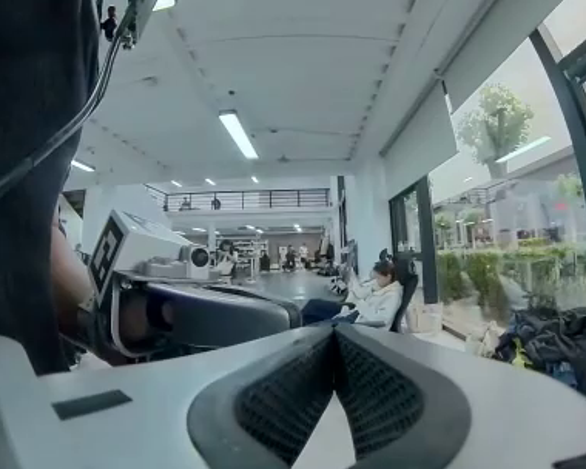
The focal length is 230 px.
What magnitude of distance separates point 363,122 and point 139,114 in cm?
297.0

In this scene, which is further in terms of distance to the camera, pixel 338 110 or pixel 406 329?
pixel 338 110

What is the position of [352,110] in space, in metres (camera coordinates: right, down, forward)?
(0.704, -1.540, 2.577)

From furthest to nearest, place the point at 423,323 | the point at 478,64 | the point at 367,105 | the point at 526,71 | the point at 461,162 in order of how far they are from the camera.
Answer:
1. the point at 367,105
2. the point at 423,323
3. the point at 461,162
4. the point at 478,64
5. the point at 526,71

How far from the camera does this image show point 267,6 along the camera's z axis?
1262 mm

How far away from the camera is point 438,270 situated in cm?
191.2

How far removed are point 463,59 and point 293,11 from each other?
129.5cm

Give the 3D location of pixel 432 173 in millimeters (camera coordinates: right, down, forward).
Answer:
(1288, -556, 1871)

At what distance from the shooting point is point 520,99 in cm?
77.3

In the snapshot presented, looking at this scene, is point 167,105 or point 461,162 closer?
point 461,162

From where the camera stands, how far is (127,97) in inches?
88.41

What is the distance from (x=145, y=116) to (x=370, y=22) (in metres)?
2.844

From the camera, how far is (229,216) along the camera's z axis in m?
4.213

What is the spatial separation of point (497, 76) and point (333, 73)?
1.515 metres

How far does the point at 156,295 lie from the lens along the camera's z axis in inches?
6.20

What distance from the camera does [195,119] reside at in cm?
276.7

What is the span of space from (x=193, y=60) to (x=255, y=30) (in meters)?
0.678

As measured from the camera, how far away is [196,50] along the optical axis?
5.485 feet

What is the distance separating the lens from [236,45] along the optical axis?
164.4 cm

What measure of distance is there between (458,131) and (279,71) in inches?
68.16

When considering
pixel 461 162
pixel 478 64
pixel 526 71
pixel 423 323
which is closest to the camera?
pixel 526 71

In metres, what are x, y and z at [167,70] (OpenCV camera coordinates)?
(-1.296, -1.552, 1.886)

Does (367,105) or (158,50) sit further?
(367,105)
